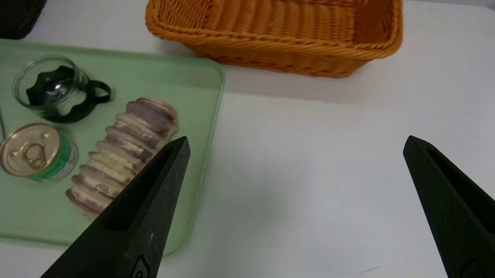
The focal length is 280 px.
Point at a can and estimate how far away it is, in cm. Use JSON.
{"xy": [39, 152], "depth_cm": 31.5}
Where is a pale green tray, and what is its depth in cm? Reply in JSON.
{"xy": [35, 215], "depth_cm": 32.4}
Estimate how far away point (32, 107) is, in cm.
31.8
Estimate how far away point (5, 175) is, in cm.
34.1
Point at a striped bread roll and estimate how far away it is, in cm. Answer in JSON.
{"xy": [143, 130], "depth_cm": 31.9}
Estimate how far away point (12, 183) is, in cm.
33.8
